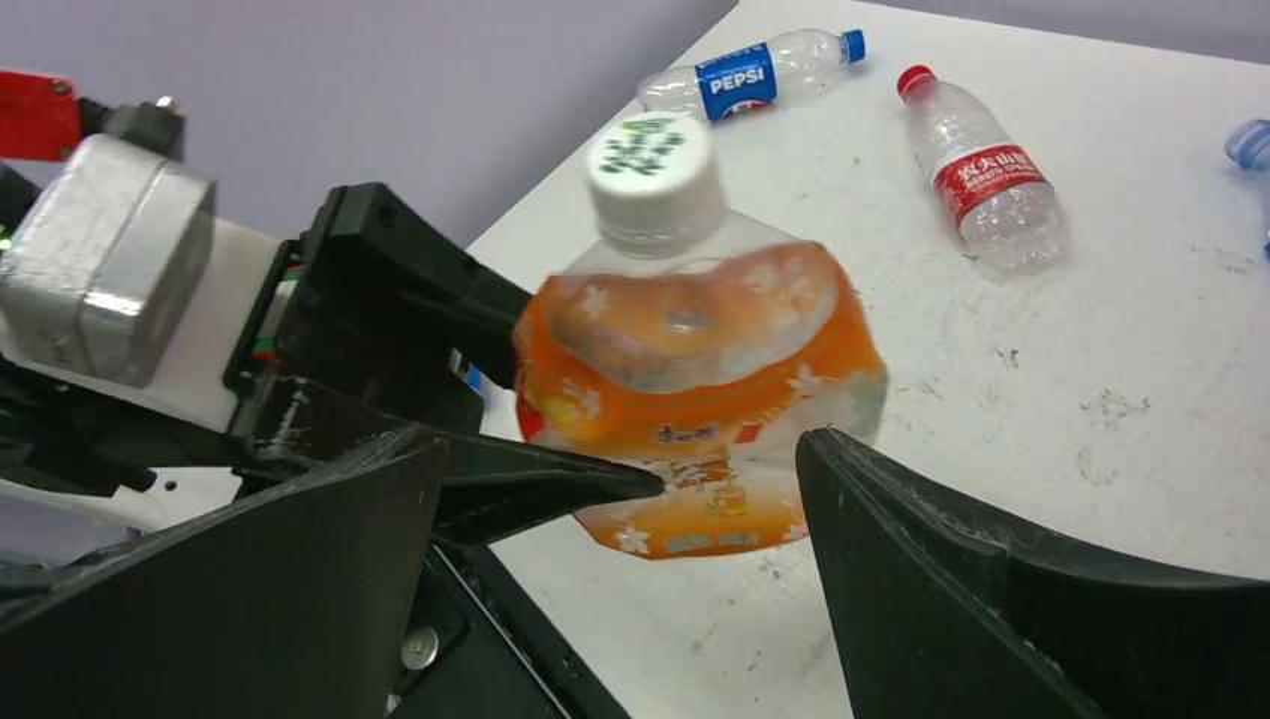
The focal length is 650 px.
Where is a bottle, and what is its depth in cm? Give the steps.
Position in the image: (782, 68)
Edge pixels: (642, 107), (862, 44)
Size in pixels = √((862 - 642)² + (107 - 44)²) = 229 px
Real size ≈ 23.1 cm
Depth = focal length × real size / size in pixels = 650 × 23.1 / 229 = 65.6 cm
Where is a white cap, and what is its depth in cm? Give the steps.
Position in the image: (655, 183)
Edge pixels: (638, 116), (669, 242)
Size in pixels = √((669 - 638)² + (242 - 116)²) = 130 px
Real size ≈ 2.9 cm
Depth = focal length × real size / size in pixels = 650 × 2.9 / 130 = 14.5 cm
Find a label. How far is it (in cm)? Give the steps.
Position in the image: (734, 75)
Edge pixels: (701, 92), (771, 72)
Size in pixels = √((771 - 701)² + (92 - 72)²) = 73 px
Real size ≈ 7.3 cm
Depth = focal length × real size / size in pixels = 650 × 7.3 / 73 = 65.0 cm
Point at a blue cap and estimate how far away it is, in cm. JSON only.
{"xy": [852, 38], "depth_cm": 65.0}
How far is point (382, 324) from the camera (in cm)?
20.8
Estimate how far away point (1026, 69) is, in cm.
60.1
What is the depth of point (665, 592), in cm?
44.0
